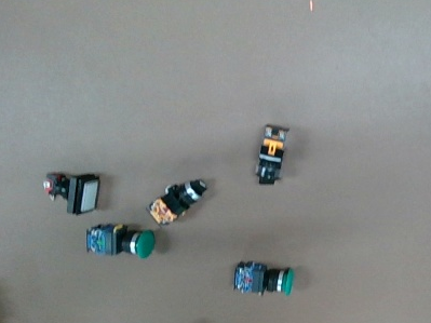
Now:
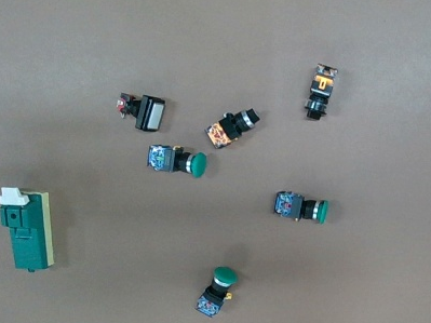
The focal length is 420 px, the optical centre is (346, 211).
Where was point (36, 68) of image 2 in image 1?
out of view
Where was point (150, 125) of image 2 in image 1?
[84, 208]
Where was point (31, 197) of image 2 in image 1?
out of view
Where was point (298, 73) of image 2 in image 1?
[245, 135]
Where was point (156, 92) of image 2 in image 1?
[87, 168]
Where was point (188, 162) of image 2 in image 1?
[132, 243]
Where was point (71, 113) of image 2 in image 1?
out of view
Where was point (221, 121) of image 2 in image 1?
[164, 197]
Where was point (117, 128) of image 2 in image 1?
[47, 212]
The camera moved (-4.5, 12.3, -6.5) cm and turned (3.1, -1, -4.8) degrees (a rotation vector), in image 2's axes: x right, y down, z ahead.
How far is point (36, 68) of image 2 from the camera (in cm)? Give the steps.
In image 1: out of view, so can't triangulate
Estimated depth: about 61.8 cm
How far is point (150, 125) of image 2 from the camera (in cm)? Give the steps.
In image 1: (84, 208)
Lens distortion: small
Corrected for the turn = (84, 208) rotated by (-3.1, 1, 4.8) degrees = (94, 209)
Parallax in y = 209 - 125 = 84 px
Pixels from centre = 209 - 211 = -2 px
Depth = (focal length * move down - pixels from centre * move ahead) / parallax = (420 * 12.3 - (-2) * (-6.5)) / 84 = (5166 - 13) / 84 = 5153 / 84 = 61.3 cm
